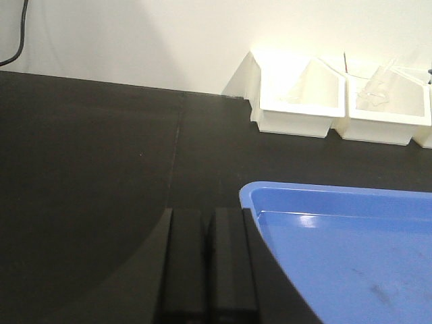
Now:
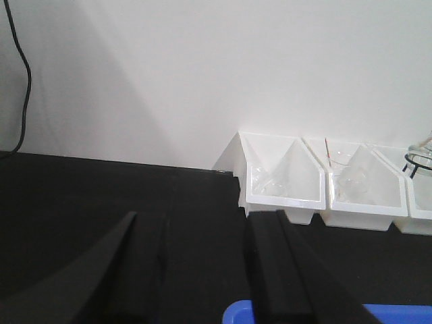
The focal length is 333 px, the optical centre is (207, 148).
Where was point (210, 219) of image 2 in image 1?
[221, 129]
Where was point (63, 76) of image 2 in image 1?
out of view
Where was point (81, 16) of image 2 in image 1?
out of view
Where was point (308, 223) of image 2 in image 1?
[324, 135]
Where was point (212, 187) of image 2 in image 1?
[222, 107]
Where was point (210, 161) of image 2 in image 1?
[220, 84]
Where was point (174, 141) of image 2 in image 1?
[181, 61]
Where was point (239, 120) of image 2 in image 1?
[251, 37]
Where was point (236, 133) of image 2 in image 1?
[248, 53]
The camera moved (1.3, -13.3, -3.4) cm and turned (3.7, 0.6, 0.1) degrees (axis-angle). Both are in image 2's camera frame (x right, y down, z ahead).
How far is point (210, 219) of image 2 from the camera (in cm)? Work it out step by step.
Same point in image 1: (221, 129)
Lens distortion: small
Corrected for the turn = (221, 129) rotated by (-3.7, -0.6, -0.1) degrees = (217, 151)
Shift in y = 151 - 219 = -68 px
Pixels from centre = 151 - 148 = 3 px
Depth = (focal length * move down - pixels from centre * move ahead) / shift = (333 * (-13.3) - 3 * (-3.4)) / (-68) = (-4428.9 - (-10.2)) / (-68) = -4418.7 / (-68) = 65.0 cm
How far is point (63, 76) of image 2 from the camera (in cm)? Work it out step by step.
Same point in image 1: out of view, so can't triangulate
Depth ≈ 74.1 cm
